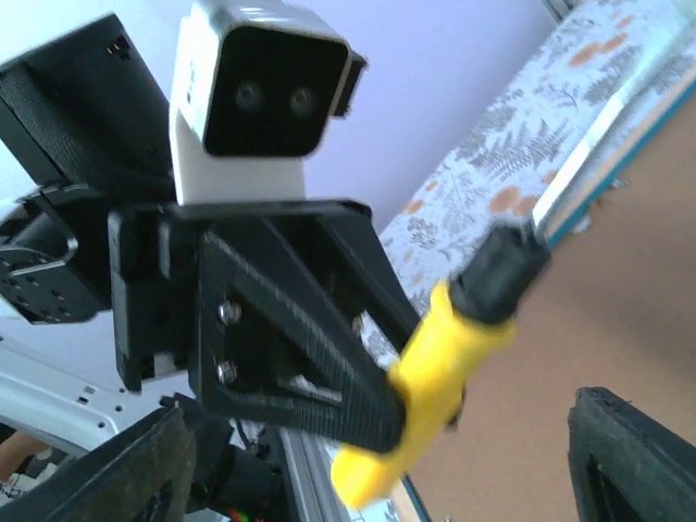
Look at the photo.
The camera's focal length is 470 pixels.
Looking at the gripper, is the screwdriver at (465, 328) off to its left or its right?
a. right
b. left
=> a. right
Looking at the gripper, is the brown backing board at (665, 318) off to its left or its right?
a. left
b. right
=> b. right
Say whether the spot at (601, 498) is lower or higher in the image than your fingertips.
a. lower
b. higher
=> a. lower
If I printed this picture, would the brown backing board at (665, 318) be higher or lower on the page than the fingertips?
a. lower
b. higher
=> b. higher
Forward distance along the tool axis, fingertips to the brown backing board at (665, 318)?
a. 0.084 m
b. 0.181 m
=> b. 0.181 m
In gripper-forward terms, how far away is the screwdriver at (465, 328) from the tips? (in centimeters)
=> 0.9 cm
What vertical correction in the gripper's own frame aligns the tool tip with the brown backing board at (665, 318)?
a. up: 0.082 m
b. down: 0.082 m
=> b. down: 0.082 m
